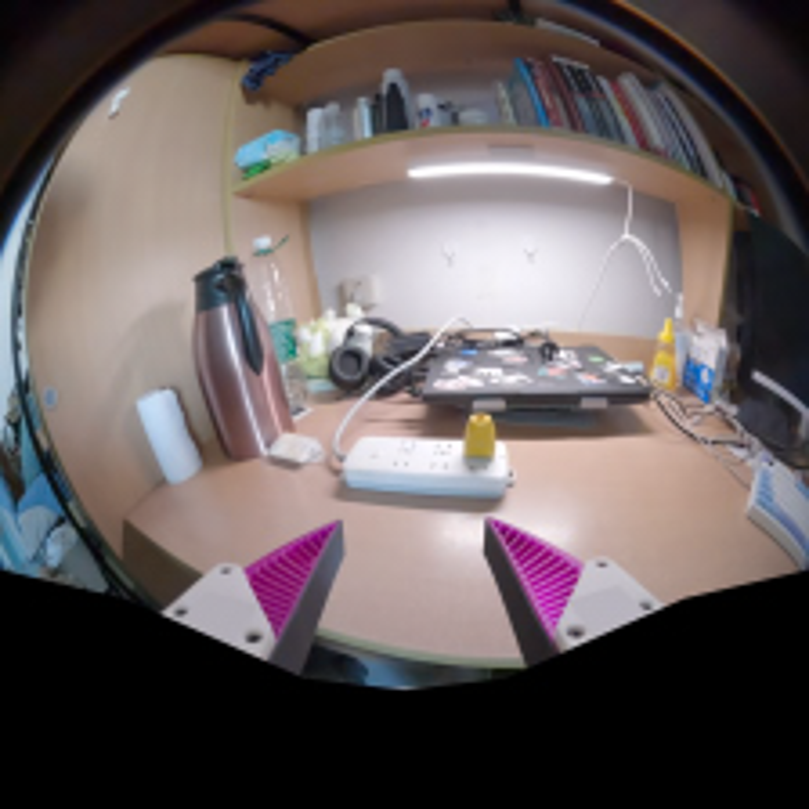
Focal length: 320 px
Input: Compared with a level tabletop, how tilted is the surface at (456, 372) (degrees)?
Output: 1 deg
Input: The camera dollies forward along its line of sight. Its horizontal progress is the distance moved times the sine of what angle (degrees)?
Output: 66 deg
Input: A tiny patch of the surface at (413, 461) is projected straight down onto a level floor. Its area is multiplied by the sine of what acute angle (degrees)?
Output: 89 deg
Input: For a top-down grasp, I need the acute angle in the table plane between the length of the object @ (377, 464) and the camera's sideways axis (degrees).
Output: 13 deg
